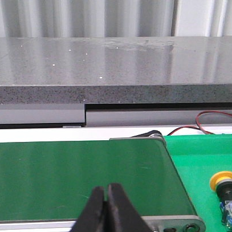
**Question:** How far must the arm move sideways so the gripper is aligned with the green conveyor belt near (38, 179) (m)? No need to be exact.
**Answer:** 0.08 m left

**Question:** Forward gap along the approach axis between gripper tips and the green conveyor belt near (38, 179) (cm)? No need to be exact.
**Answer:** ~17 cm

